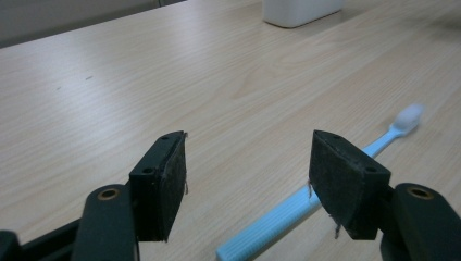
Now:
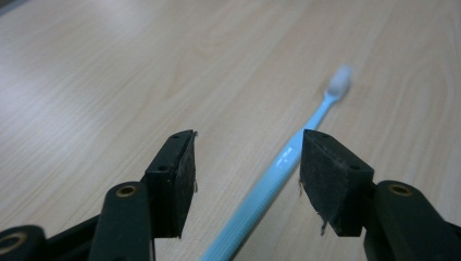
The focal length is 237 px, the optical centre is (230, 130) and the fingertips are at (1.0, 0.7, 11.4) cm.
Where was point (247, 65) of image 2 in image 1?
[313, 89]
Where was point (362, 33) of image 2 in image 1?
[437, 85]
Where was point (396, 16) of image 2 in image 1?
out of view
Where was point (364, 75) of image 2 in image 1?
[436, 121]
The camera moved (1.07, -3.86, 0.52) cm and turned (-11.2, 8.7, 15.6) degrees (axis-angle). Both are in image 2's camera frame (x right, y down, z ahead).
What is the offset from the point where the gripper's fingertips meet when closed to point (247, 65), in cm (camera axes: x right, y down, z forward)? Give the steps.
Same point in image 1: (313, 89)
Lens distortion: small
With the camera's turn undone = (313, 89) rotated by (11.2, -8.7, -15.6) degrees = (258, 25)
Shift in y = 25 - 65 = -40 px
Pixels from centre = 25 - 130 = -105 px
Depth = (focal length * move down - pixels from centre * move ahead) / shift = (237 * (-3.86) - (-105) * 0.52) / (-40) = (-914.82 - (-54.6)) / (-40) = -860.22 / (-40) = 21.5 cm
Right of the camera = (x - centre x) * depth / focal length = (247 - 230) * 21.5 / 237 = 1.5 cm
Down from the camera = (y - centre y) * depth / focal length = (65 - 130) * 21.5 / 237 = -5.9 cm
From the fingertips = (right, down, depth) - fingertips = (1.5, -5.9, 21.5) - (1.0, 0.7, 11.4) = (0.5, -6.6, 10.1) cm
Between the fingers? no
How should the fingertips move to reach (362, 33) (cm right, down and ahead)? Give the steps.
Same point in image 1: (437, 85)
Lens distortion: small
With the camera's turn undone = (437, 85) rotated by (11.2, -8.7, -15.6) degrees = (369, -6)
Shift in y = -6 - 33 = -39 px
Pixels from centre = -6 - 130 = -136 px
Depth = (focal length * move down - pixels from centre * move ahead) / shift = (237 * (-3.86) - (-136) * 0.52) / (-39) = (-914.82 - (-70.72)) / (-39) = -844.1 / (-39) = 21.6 cm
Right of the camera ≈ 12.2 cm
Down from the camera ≈ -9.0 cm
From the fingertips = (right, down, depth) - fingertips = (12.2, -9.0, 21.6) - (1.0, 0.7, 11.4) = (11.2, -9.7, 10.2) cm
Between the fingers? no
